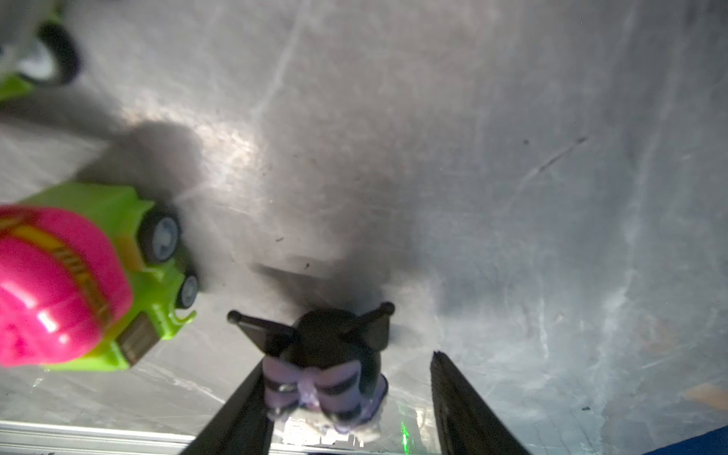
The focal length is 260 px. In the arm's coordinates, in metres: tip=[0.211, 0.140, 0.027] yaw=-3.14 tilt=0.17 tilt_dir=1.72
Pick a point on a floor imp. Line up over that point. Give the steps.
Floor imp: pixel (322, 366)
Going straight down, the gripper lands at: (351, 322)
Offset right in the image ~ -0.009 m
Offset up in the image ~ 0.020 m, after correcting for the viewing angle (in raw pixels, the point is below the landing spot)
Image right, in the arm's axes = (cos(yaw), sin(yaw)) = (cos(-3.14), sin(-3.14)) = (-1.000, -0.002)
Image up, in the arm's axes = (-sin(yaw), cos(yaw)) = (0.002, -1.000)
Move = offset right * image right + offset up * image up = -0.009 * (-1.000, -0.002) + 0.020 * (0.002, -1.000) = (0.009, -0.020) m
Target = tip + move = (0.211, 0.140) + (0.009, -0.020) = (0.220, 0.120) m
Distance to move = sqrt(0.009**2 + (-0.020)**2) = 0.022 m
Lined up to begin with (within 0.02 m)? 0.022 >= 0.02, so no
